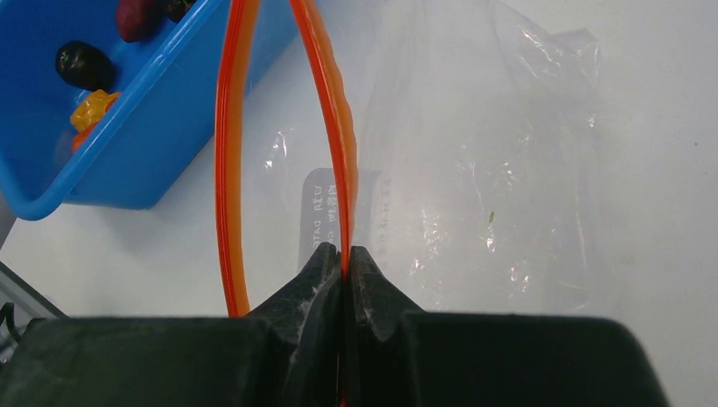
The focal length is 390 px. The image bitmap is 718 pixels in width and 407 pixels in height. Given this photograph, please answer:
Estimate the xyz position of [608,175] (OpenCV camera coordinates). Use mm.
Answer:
(189, -21, 300)

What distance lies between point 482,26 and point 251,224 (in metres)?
0.293

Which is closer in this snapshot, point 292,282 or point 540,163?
point 292,282

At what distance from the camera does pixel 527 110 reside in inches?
13.07

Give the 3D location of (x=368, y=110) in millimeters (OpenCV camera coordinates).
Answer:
(9, -91, 384)

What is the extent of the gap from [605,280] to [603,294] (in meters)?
0.011

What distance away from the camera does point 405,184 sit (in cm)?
35.3

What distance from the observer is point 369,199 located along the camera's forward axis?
36.1cm

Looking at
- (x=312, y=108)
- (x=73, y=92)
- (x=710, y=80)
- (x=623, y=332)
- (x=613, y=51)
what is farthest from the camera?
(x=73, y=92)

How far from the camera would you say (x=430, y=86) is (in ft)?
1.207

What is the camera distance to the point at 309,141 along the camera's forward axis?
39.9cm

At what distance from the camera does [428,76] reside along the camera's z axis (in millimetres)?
371

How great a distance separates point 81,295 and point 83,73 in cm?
28.6

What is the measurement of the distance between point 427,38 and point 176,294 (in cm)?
36.8

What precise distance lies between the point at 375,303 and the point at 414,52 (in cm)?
34.3

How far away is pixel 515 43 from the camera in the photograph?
0.350 m

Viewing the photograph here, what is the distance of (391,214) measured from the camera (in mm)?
350

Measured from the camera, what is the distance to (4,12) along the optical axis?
450mm

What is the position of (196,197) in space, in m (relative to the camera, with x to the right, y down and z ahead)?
(-0.181, -0.007, 0.431)

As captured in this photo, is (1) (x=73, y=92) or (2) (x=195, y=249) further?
(1) (x=73, y=92)

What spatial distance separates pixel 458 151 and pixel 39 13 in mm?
532

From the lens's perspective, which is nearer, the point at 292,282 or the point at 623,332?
the point at 623,332

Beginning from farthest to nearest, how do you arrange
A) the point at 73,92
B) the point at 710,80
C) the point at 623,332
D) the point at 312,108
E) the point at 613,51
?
1. the point at 73,92
2. the point at 312,108
3. the point at 613,51
4. the point at 710,80
5. the point at 623,332
